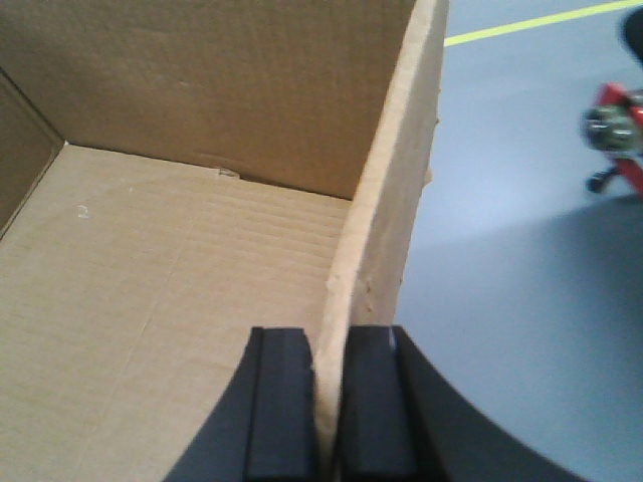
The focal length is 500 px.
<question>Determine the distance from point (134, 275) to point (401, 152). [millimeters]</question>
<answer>About 255 mm</answer>
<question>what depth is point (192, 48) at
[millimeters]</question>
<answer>About 267 mm</answer>
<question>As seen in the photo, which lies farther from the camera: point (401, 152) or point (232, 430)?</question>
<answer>Point (401, 152)</answer>
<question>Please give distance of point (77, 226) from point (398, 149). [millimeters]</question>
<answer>About 312 mm</answer>
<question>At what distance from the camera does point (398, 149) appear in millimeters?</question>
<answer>About 127 mm</answer>
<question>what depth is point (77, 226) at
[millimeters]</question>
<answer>About 367 mm</answer>
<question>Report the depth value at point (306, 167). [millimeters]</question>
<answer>About 324 mm</answer>
